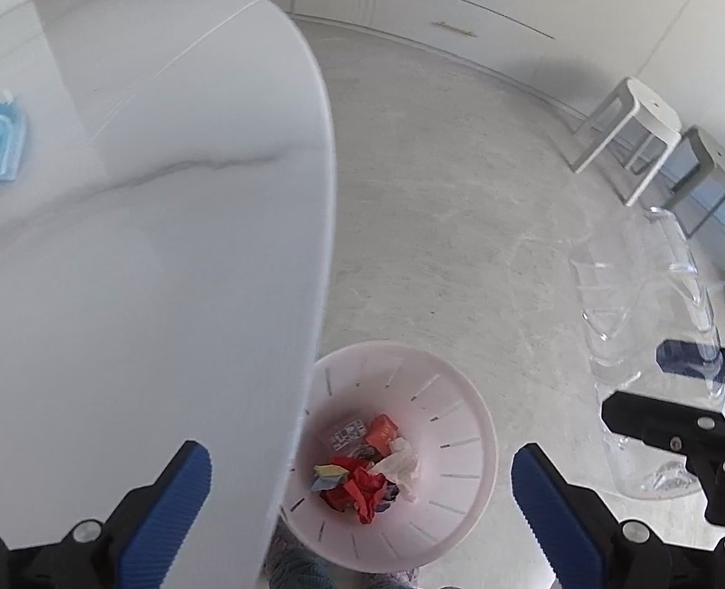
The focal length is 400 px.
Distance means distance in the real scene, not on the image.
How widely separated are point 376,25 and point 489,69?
0.562 meters

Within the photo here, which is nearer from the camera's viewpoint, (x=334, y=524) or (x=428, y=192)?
(x=334, y=524)

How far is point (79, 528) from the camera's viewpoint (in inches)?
2.33

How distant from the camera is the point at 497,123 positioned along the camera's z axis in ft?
4.830

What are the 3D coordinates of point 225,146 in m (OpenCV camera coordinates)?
(-0.093, -0.104, 0.253)

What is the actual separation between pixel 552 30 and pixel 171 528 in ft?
6.311

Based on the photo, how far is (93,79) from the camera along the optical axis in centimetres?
28.4

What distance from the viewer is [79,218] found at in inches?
8.53

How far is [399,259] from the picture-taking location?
1115 millimetres

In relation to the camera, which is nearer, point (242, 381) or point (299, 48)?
point (242, 381)

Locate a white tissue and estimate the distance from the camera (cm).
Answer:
[401, 465], 55.6 cm

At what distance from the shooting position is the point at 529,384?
1.011 m

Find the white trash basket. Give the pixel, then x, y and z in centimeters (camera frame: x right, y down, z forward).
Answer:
[473,436], at (13.3, 16.6, 44.6)

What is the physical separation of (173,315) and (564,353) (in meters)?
1.127

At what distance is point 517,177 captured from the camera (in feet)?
4.417

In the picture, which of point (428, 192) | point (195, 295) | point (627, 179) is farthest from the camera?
point (627, 179)

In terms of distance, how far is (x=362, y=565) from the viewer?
346mm

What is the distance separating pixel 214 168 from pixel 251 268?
0.083m

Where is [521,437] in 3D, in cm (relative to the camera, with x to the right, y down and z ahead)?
(42.1, 36.4, 94.5)
